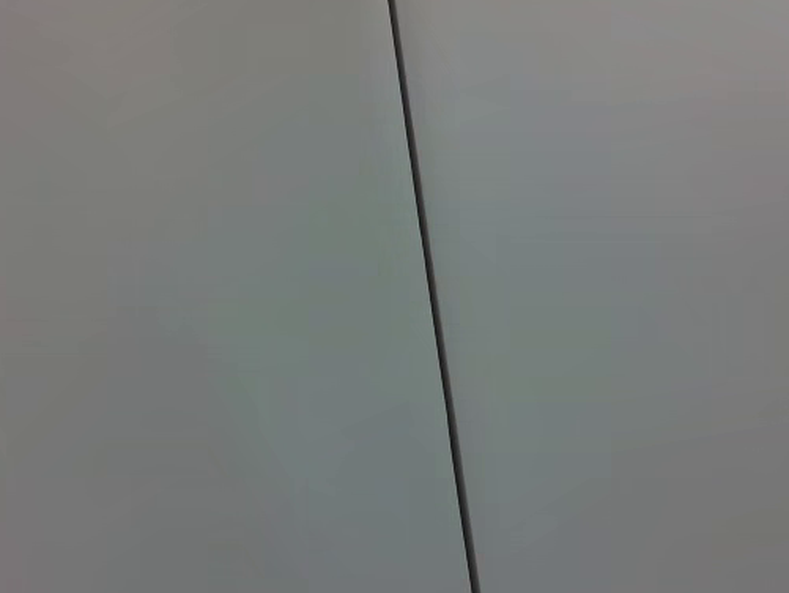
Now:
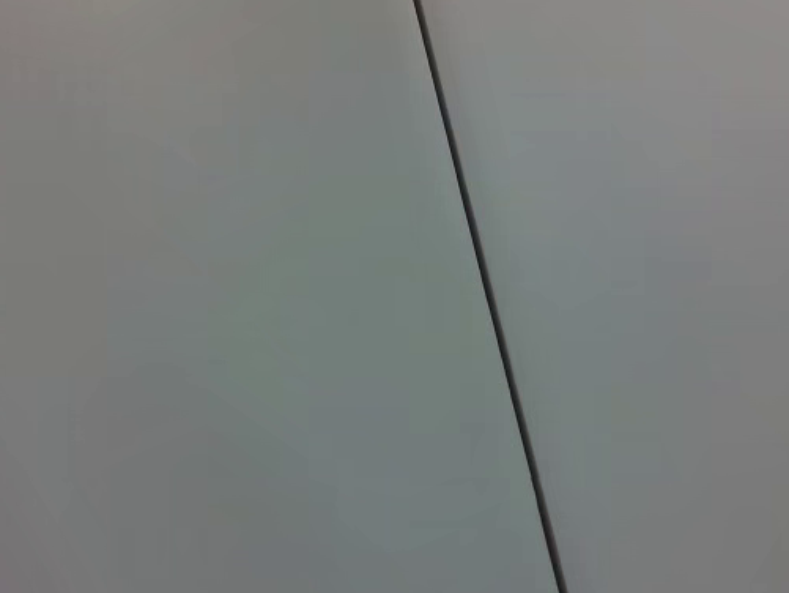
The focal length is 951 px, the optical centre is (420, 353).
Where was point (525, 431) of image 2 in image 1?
[444, 363]
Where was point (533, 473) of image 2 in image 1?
[447, 404]
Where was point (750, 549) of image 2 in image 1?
[639, 492]
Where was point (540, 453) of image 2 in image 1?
[457, 385]
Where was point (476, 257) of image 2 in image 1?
[415, 192]
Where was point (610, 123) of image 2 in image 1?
[557, 80]
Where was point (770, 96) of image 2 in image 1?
[708, 76]
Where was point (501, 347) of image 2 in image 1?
[430, 282]
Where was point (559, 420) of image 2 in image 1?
[478, 356]
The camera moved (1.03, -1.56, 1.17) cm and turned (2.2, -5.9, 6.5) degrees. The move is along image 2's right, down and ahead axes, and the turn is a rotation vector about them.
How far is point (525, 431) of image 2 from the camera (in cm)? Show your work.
Match in image 1: (444, 363)
Lens distortion: small
Corrected for the turn = (444, 363) rotated by (-2.2, 5.9, -6.5) degrees = (546, 391)
Disparity in y = 391 - 431 = -40 px
Pixels from centre = 391 - 353 = 38 px
Depth = (focal length × move down - pixels from centre × move ahead) / disparity = (951 × (-1.56) - 38 × 1.17) / (-40) = (-1483.56 - 44.46) / (-40) = -1528.02 / (-40) = 38.2 cm
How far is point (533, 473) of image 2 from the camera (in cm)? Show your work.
Match in image 1: (447, 404)
Lens distortion: small
Corrected for the turn = (447, 404) rotated by (-2.2, 5.9, -6.5) degrees = (553, 432)
Disparity in y = 432 - 473 = -41 px
Pixels from centre = 432 - 353 = 79 px
Depth = (focal length × move down - pixels from centre × move ahead) / disparity = (951 × (-1.56) - 79 × 1.17) / (-41) = (-1483.56 - 92.43) / (-41) = -1575.99 / (-41) = 38.4 cm
